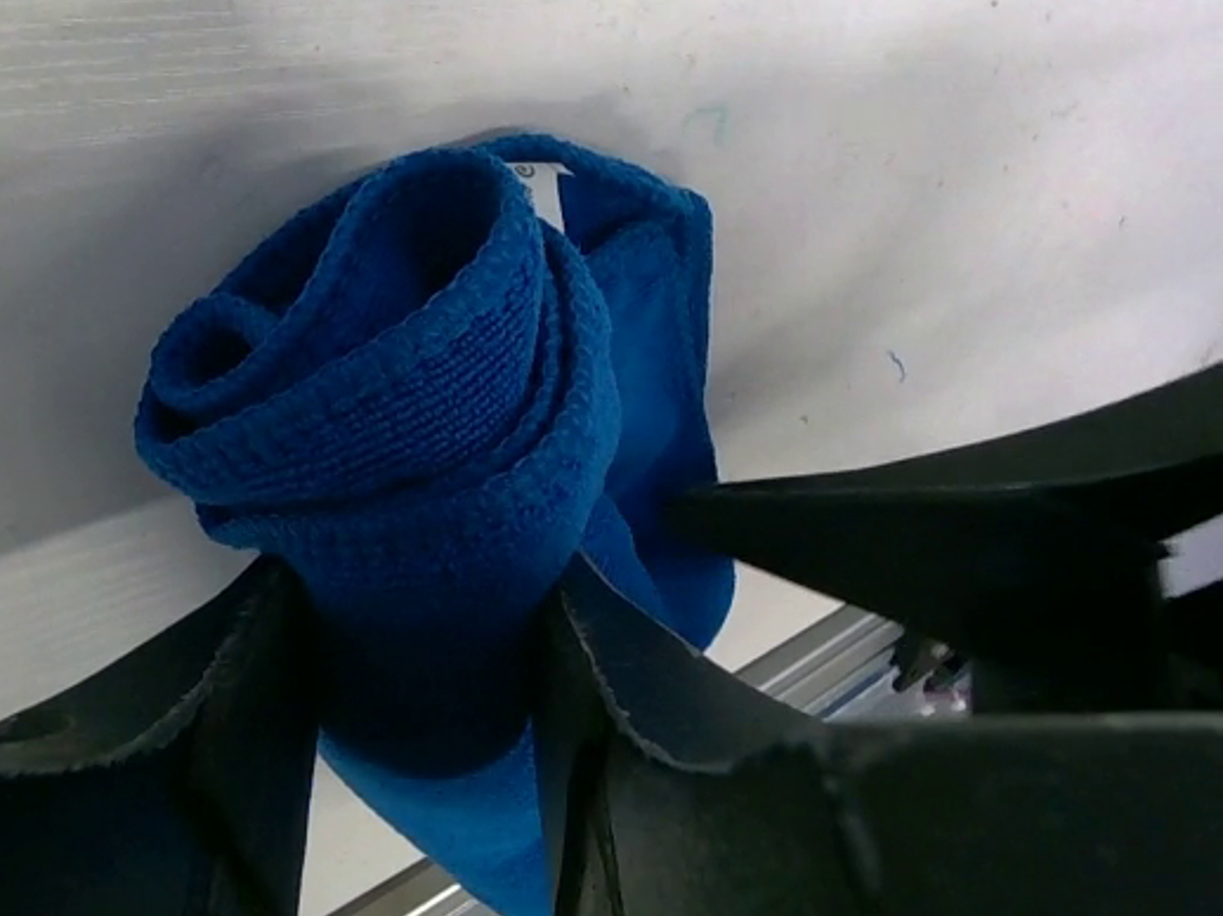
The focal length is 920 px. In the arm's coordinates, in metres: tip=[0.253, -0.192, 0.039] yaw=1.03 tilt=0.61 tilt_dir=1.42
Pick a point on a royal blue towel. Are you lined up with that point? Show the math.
Royal blue towel: pixel (433, 397)
Going straight down, the gripper lands at: (344, 421)
Offset right in the picture ≈ -0.011 m, after correcting for the viewing angle (in raw pixels, the point is right of the landing spot)
Offset up in the picture ≈ 0.044 m
Picture right, in the arm's axes = (cos(yaw), sin(yaw)) = (cos(1.03), sin(1.03)) = (0.515, 0.857)
Picture up, in the arm's axes = (-sin(yaw), cos(yaw)) = (-0.857, 0.515)
Move = offset right × picture right + offset up × picture up = -0.011 × (0.515, 0.857) + 0.044 × (-0.857, 0.515) = (-0.043, 0.013) m
New position = tip + move = (0.253, -0.192) + (-0.043, 0.013) = (0.210, -0.179) m
Length of the move = √((-0.043)² + 0.013²) = 0.045 m
Lined up (within 0.02 m)? 0.045 ≥ 0.02, so no
